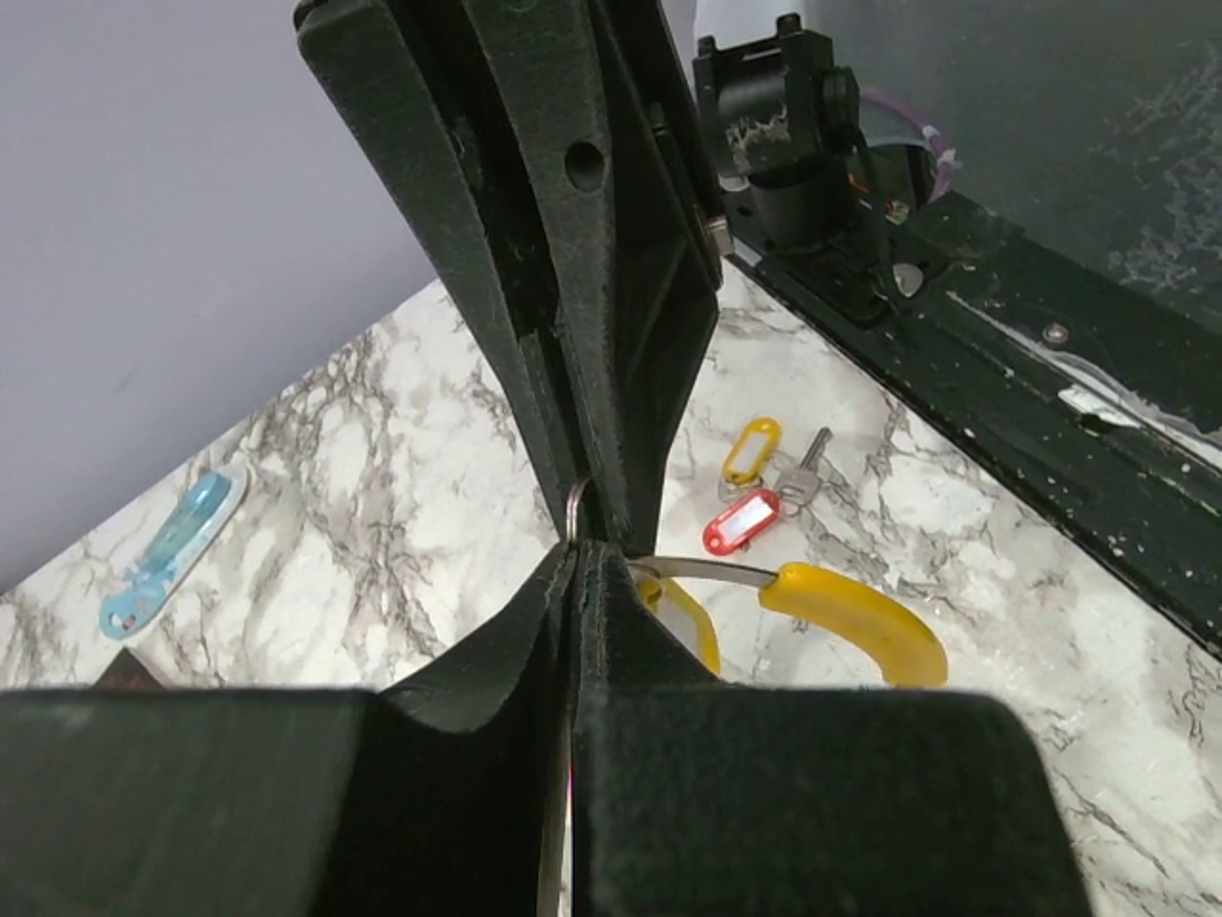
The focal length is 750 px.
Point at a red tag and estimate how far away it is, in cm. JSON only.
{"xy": [757, 511], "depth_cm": 41.6}
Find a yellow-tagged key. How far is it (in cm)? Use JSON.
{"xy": [757, 440], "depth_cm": 44.7}
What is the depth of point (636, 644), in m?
0.09
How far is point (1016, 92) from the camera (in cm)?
51.9
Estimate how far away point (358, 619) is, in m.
0.50
